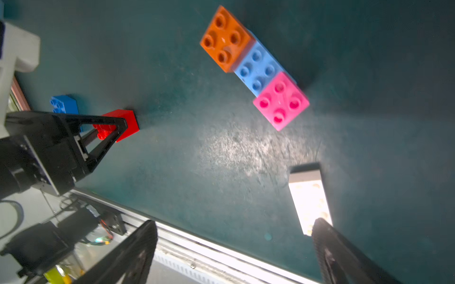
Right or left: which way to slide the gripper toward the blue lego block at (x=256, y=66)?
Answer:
right
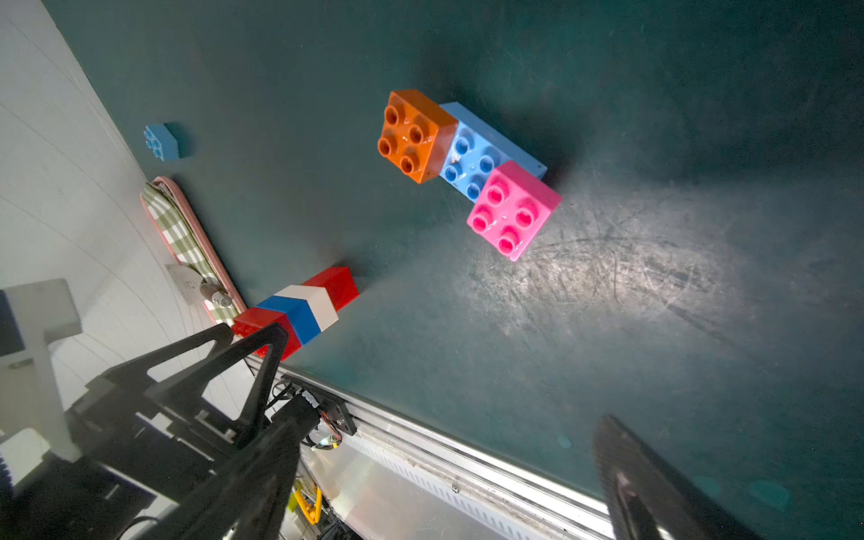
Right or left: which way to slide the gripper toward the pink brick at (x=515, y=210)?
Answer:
right
